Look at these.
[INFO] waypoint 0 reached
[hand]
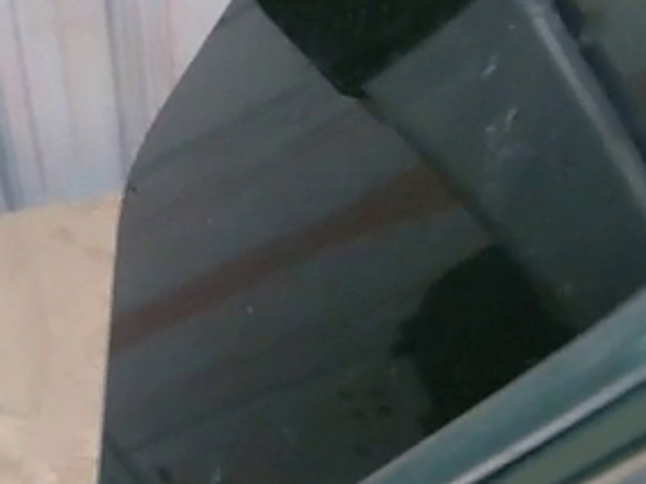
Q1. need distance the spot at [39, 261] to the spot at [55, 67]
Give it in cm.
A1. Somewhere around 16.9 cm.

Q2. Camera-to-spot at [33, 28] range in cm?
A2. About 68.9 cm from the camera.

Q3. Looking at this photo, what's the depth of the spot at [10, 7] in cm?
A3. Close to 67.5 cm.

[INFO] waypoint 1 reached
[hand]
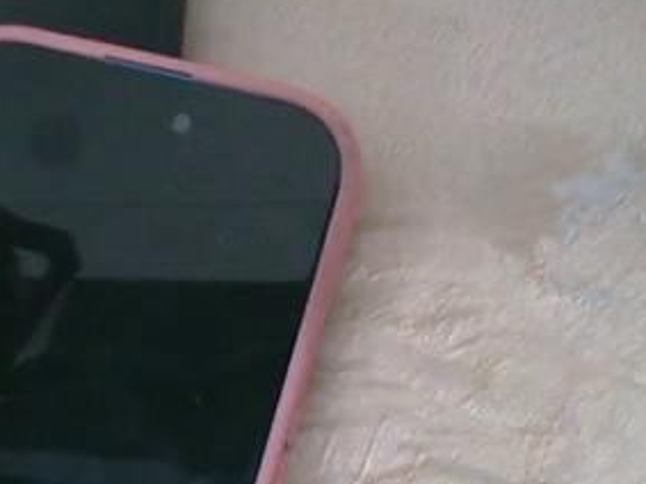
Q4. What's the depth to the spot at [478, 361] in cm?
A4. Around 15.8 cm.

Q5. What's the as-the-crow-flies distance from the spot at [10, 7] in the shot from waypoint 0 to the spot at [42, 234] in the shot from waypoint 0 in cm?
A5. Roughly 17.2 cm.

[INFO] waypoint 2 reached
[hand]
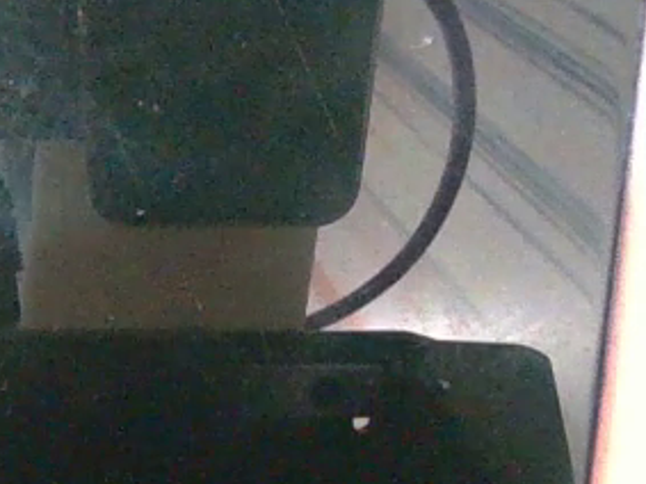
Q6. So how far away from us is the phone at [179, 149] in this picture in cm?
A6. The phone at [179, 149] sits about 7.6 cm away.

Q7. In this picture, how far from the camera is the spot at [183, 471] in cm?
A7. Looks like 7.8 cm.

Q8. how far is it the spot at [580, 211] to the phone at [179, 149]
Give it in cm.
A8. Around 3.4 cm, point to point.

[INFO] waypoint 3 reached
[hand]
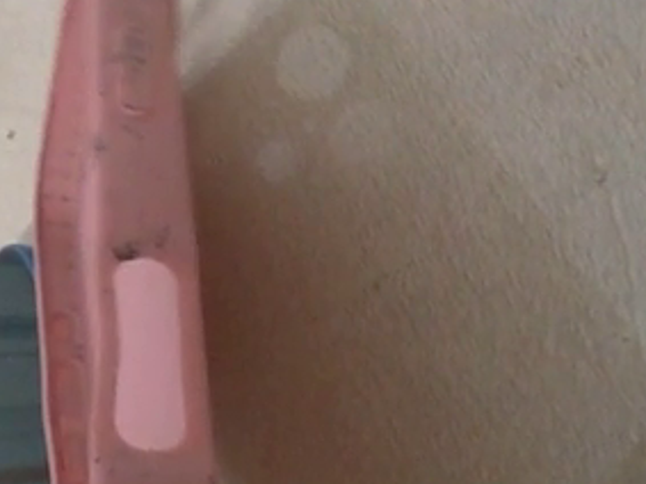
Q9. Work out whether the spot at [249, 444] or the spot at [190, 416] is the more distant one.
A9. I think the spot at [249, 444].

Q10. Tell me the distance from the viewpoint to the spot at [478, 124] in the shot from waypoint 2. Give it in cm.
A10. That's 8.0 cm.

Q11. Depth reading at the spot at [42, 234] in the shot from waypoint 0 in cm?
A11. About 67.1 cm.

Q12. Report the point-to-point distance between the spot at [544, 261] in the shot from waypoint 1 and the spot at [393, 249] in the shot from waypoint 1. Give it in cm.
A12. They're about 2.5 cm apart.

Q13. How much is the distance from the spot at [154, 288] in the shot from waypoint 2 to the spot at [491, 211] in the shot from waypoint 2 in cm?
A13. Close to 2.9 cm.

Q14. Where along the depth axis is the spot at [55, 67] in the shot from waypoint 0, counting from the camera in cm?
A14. 71.2 cm from the camera.

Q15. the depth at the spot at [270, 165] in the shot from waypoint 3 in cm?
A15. Maybe 15.2 cm.

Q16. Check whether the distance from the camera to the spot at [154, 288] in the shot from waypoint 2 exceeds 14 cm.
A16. nope

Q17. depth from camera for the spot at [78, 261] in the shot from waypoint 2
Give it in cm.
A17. Its depth is about 7.5 cm.

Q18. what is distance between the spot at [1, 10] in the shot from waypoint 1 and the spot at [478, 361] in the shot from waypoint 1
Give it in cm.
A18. They're about 11.2 cm apart.

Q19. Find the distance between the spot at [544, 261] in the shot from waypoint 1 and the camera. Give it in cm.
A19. 15.8 cm from the camera.

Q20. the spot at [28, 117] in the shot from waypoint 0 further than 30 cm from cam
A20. yep

